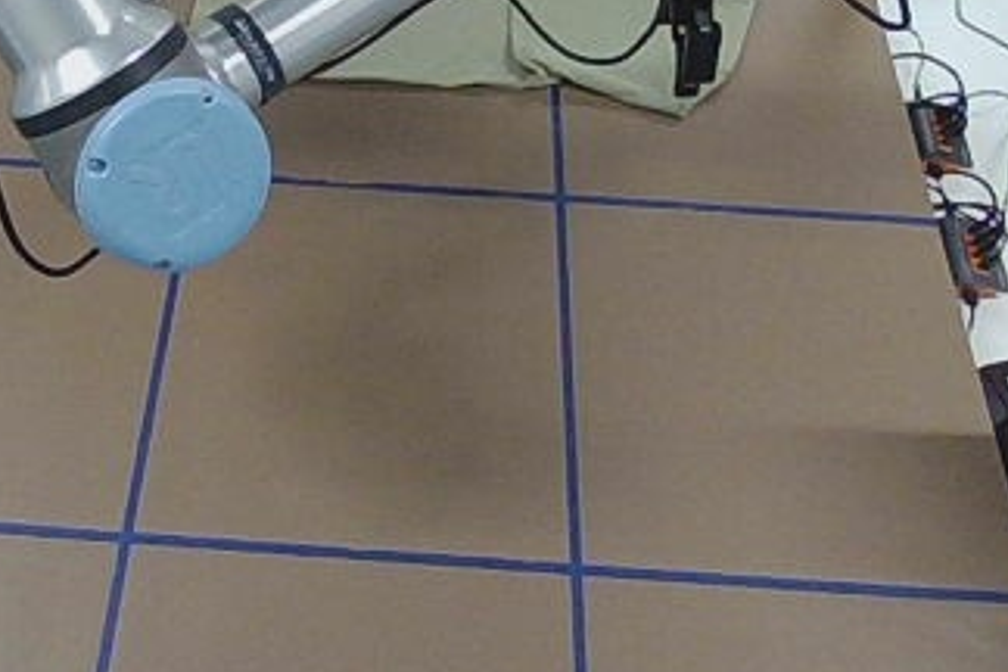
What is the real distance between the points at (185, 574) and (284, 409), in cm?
17.8
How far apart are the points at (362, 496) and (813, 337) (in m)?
0.479
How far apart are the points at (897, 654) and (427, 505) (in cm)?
41.2
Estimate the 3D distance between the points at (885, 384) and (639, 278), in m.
0.251
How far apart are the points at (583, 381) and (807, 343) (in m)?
0.230
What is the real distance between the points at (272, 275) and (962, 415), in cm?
68.2
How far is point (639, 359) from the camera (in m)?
1.126
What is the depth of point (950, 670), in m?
0.961
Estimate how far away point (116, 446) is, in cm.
107.8
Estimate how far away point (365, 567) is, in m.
1.008
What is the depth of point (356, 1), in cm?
85.5
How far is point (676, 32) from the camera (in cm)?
96.4
